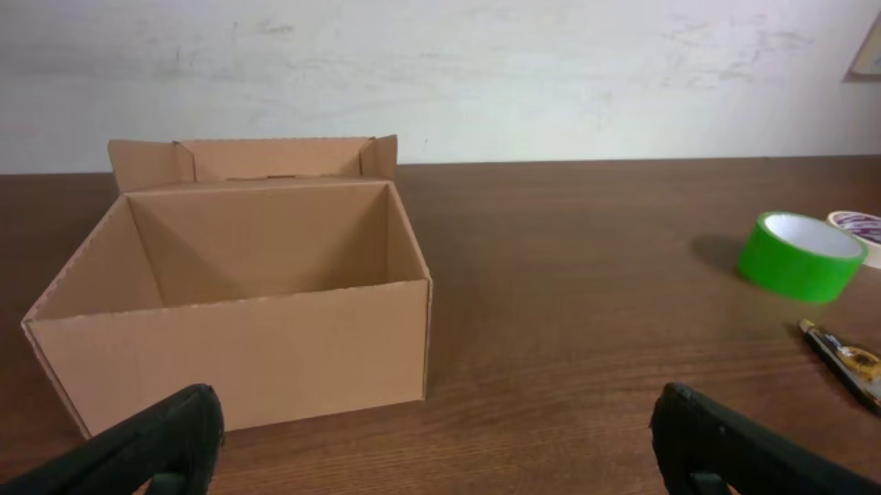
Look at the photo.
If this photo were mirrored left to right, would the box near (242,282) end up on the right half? yes
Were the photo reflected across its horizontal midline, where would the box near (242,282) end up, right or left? left
